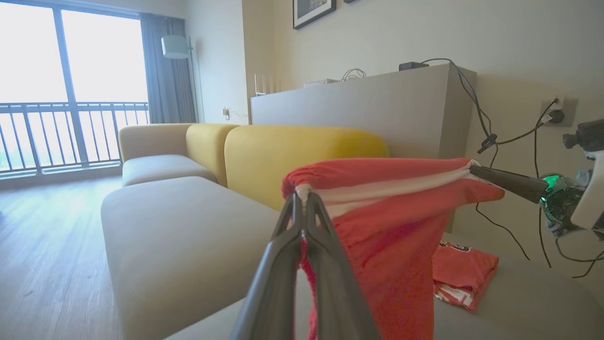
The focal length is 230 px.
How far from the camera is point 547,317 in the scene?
0.394 metres

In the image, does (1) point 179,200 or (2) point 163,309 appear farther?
(1) point 179,200

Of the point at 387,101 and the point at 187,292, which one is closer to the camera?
the point at 187,292

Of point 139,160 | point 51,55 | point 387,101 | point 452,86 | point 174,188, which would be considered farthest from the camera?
point 51,55

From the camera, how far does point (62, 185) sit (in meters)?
2.627

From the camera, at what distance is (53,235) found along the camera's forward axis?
1.469 meters

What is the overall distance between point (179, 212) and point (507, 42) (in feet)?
4.580

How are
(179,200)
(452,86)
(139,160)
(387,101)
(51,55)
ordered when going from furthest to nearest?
(51,55)
(139,160)
(179,200)
(387,101)
(452,86)

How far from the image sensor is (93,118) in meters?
3.001

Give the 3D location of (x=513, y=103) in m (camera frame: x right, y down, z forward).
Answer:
(0.777, -0.284, 0.815)

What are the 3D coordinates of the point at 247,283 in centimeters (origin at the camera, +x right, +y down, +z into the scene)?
(-15.0, 28.0, 62.7)

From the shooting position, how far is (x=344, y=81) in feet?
3.512

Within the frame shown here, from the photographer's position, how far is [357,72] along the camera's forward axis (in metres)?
1.365

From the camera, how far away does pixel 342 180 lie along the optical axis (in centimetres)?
12.3

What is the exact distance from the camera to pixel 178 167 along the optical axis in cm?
177.7

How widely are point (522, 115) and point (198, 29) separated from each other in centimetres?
325.5

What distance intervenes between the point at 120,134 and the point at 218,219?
2.266 metres

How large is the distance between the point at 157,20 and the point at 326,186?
4.221 metres

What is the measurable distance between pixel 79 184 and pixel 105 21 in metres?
2.160

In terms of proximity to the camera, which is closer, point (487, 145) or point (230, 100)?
point (487, 145)

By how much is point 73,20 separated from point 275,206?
3828 millimetres

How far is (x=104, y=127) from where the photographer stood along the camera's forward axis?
10.148ft

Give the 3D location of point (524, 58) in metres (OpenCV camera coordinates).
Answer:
(0.784, -0.431, 0.769)
